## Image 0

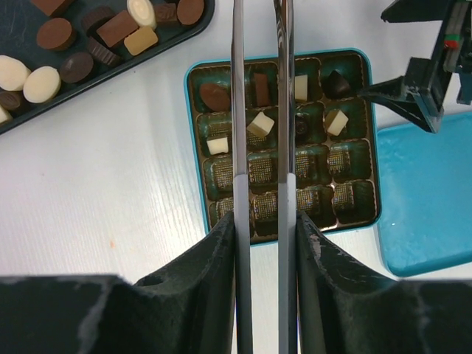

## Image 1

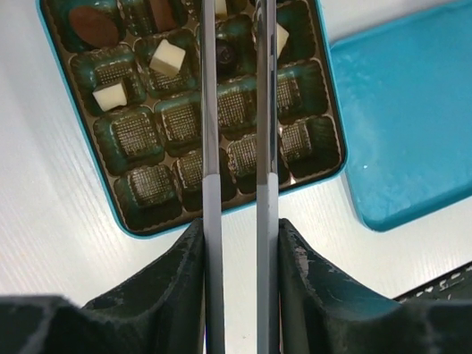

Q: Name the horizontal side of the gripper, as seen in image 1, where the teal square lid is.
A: Right.
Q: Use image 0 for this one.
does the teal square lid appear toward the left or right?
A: Right.
